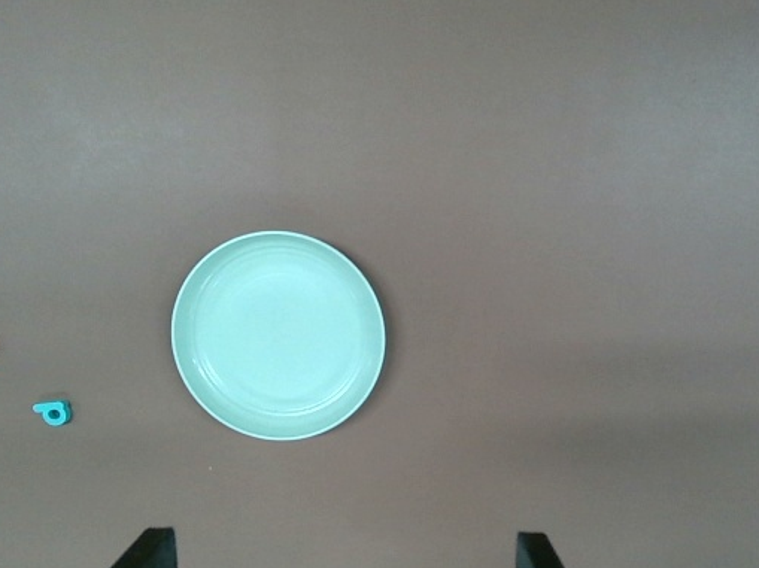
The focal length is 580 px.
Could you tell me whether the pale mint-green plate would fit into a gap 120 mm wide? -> No.
